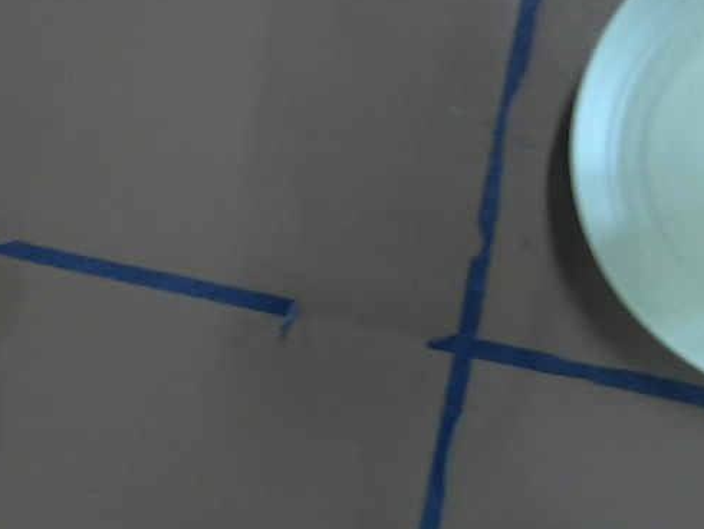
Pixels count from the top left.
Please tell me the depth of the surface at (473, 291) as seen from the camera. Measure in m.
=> Roughly 0.339 m
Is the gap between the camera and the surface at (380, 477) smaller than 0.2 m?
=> Nope
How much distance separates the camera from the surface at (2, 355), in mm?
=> Roughly 386 mm
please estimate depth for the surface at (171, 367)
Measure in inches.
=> Roughly 14.5 in
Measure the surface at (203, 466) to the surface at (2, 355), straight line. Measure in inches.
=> Roughly 5.2 in
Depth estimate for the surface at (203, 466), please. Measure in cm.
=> Roughly 36.5 cm
